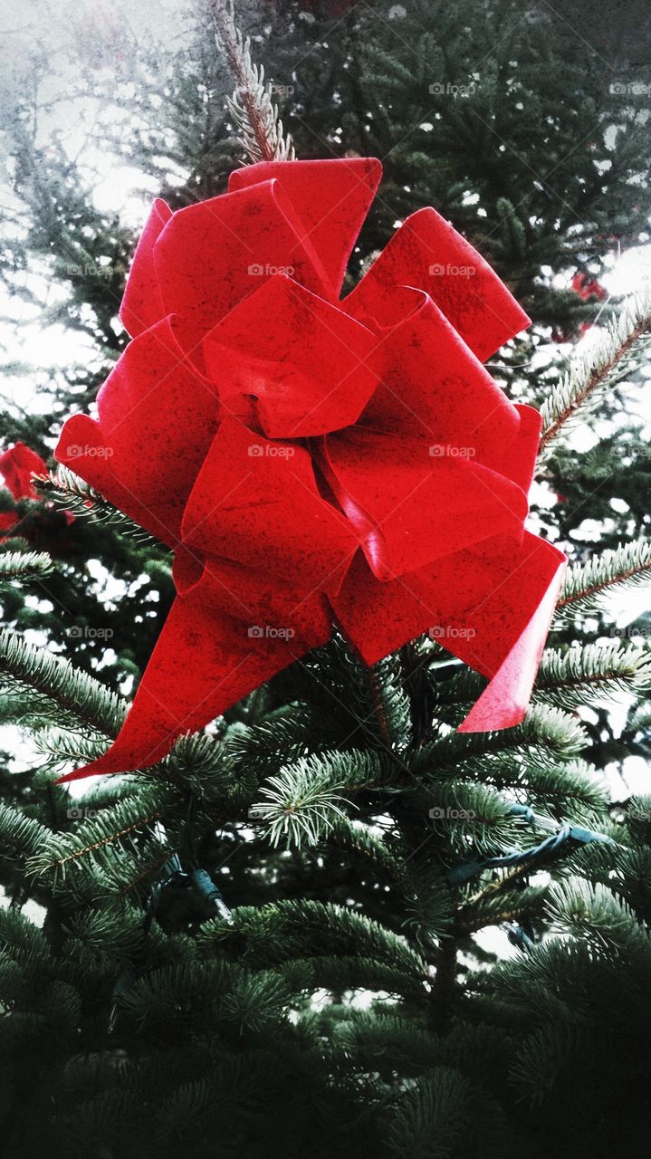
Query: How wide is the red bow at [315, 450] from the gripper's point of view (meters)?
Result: 0.230
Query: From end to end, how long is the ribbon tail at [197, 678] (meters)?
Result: 0.145
